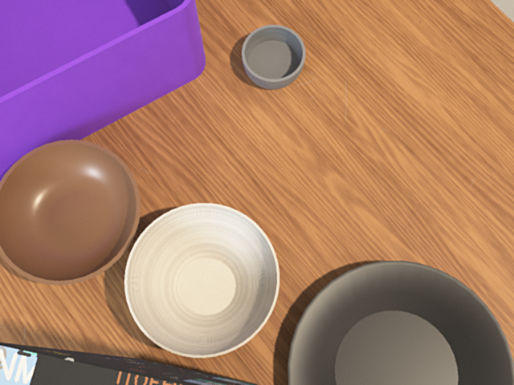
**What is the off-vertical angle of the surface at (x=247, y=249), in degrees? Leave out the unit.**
37

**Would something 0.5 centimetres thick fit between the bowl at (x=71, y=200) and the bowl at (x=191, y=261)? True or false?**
true

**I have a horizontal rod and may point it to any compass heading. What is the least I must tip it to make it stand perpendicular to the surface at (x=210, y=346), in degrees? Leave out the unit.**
29

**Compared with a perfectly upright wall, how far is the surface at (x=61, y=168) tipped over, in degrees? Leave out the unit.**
46

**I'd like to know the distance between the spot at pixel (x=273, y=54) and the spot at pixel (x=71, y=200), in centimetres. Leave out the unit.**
19.7

